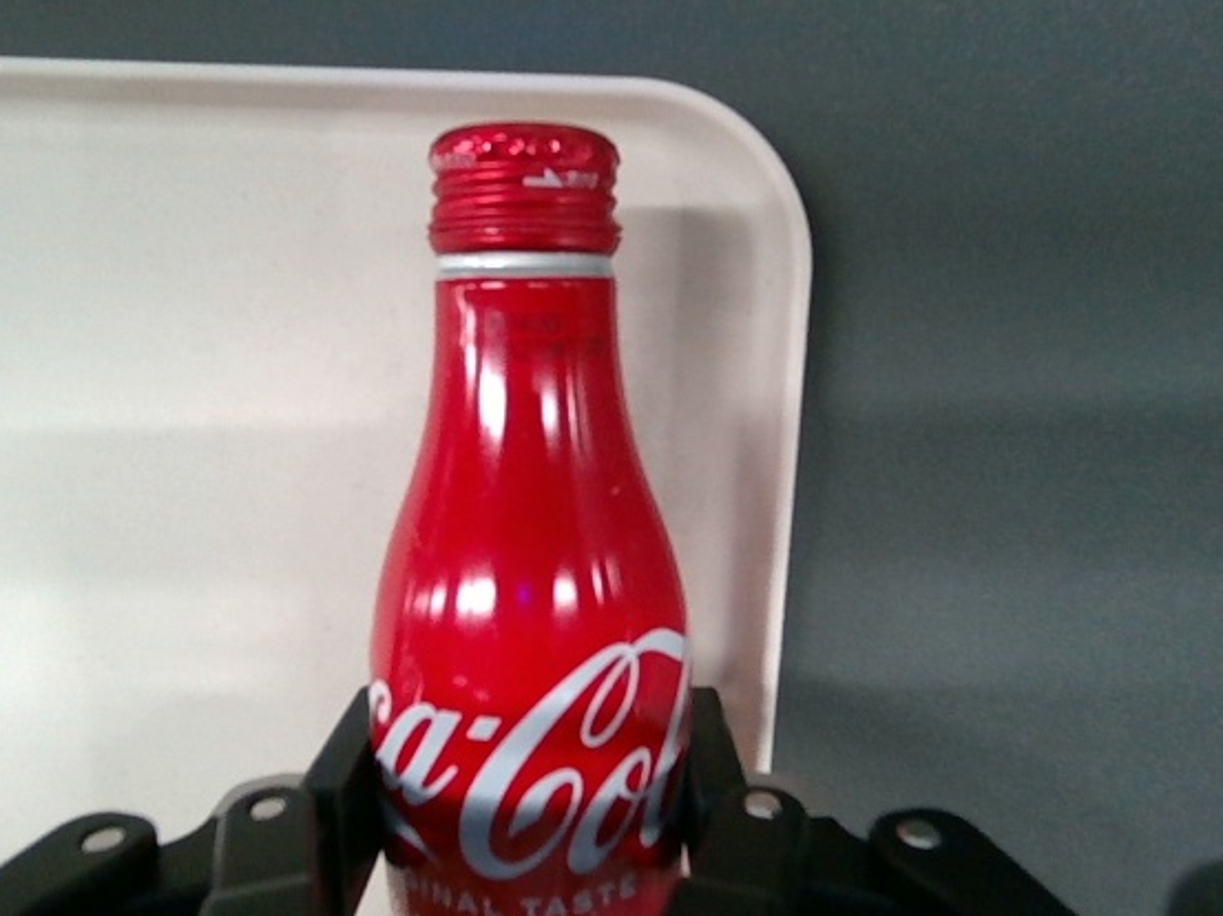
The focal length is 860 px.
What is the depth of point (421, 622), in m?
0.116
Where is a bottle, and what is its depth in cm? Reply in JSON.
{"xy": [529, 651], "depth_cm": 11.1}
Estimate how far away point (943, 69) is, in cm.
16.6
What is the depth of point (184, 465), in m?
0.181
